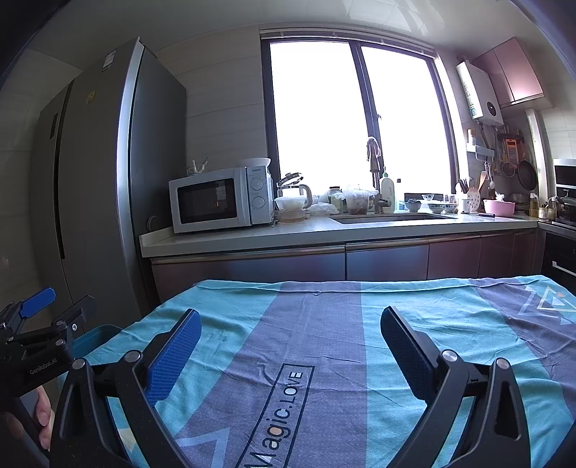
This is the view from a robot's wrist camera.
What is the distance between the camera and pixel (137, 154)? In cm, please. ~67.1 cm
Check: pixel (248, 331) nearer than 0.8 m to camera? yes
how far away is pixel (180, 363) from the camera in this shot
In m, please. ~0.082 m
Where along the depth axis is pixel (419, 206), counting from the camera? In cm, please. ~116.7 cm
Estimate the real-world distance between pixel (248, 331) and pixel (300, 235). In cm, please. ~42.8 cm
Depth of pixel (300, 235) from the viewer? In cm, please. ~70.0 cm
